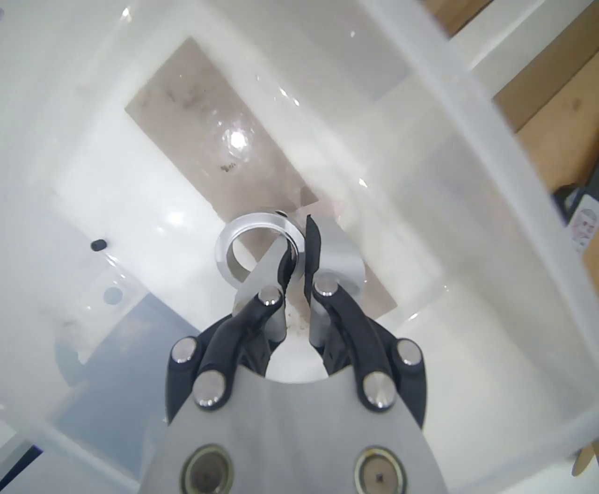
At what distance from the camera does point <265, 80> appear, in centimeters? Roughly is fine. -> ~12 cm.
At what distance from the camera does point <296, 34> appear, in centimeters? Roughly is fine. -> ~12 cm.
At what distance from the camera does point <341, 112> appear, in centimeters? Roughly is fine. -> ~13 cm.
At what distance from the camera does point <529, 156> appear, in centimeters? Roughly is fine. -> ~13 cm.
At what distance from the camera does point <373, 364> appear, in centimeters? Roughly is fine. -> ~6 cm.
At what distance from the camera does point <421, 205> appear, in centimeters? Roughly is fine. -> ~14 cm.
